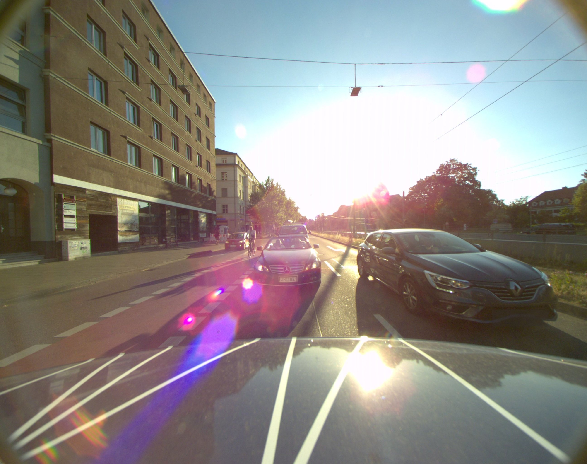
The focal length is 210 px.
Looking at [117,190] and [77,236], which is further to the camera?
[117,190]

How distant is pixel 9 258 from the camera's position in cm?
904

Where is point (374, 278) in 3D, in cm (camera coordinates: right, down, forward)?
(195, 107, 501)

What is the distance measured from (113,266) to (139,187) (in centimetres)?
842

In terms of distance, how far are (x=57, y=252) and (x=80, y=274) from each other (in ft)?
13.6

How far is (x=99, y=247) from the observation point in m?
13.6

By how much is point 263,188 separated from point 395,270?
40627mm

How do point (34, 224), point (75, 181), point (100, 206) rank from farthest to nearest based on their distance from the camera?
point (100, 206)
point (75, 181)
point (34, 224)

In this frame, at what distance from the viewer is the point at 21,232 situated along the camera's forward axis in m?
9.70

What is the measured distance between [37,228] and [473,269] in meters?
16.7

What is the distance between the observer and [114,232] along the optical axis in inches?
540

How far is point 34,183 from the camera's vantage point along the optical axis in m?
9.61

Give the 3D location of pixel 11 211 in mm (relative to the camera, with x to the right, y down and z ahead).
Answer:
(-13773, -1133, 10018)

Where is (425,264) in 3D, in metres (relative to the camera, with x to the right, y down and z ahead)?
(2.28, 0.52, 3.60)

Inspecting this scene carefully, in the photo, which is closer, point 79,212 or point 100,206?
point 79,212

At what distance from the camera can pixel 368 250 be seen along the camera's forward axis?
18.9ft

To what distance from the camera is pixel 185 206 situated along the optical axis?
2216 centimetres

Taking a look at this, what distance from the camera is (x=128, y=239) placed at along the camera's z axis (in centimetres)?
1469

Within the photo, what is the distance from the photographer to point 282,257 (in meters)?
5.62

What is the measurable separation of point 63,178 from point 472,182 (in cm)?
7120

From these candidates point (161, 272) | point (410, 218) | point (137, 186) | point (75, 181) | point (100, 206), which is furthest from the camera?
point (410, 218)

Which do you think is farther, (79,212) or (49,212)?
(79,212)

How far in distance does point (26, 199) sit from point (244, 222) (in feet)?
121
